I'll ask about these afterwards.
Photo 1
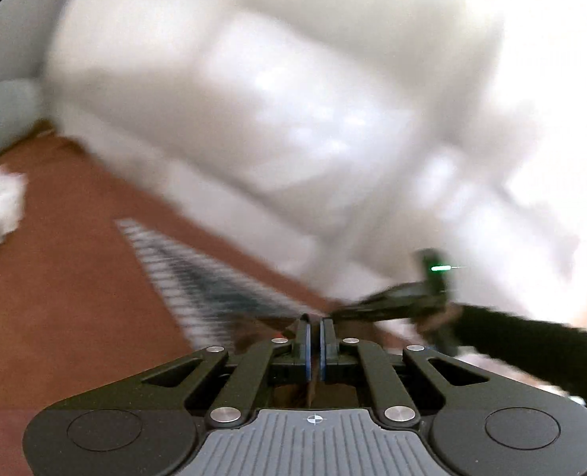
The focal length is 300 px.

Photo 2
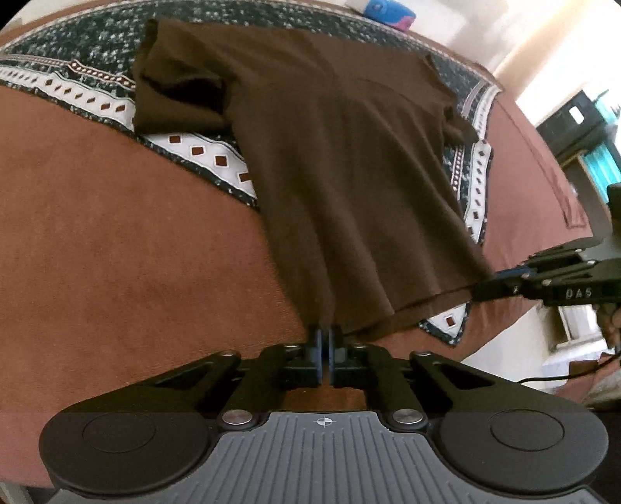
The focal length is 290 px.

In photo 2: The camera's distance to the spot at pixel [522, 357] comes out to 1153 millimetres.
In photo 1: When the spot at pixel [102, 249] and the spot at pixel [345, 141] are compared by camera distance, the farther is the spot at pixel [345, 141].
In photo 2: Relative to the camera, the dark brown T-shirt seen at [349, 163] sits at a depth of 195 millimetres.
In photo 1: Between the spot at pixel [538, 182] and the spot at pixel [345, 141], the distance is 532 millimetres.
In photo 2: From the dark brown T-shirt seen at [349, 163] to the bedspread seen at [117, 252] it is 161 millimetres.
